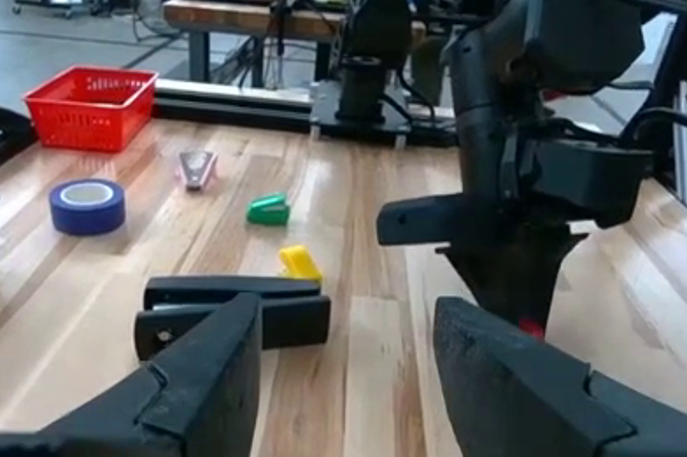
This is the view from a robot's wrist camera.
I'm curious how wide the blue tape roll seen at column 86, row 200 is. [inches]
2.3 in
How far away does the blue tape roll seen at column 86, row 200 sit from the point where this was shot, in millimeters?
476 mm
